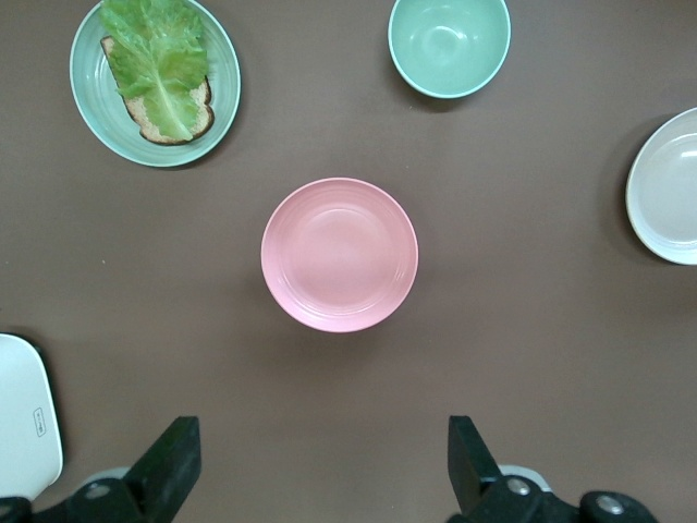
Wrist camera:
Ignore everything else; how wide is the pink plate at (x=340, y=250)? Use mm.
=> about 195 mm
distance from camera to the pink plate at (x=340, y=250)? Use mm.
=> about 551 mm
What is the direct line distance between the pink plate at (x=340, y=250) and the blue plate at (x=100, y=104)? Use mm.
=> about 341 mm
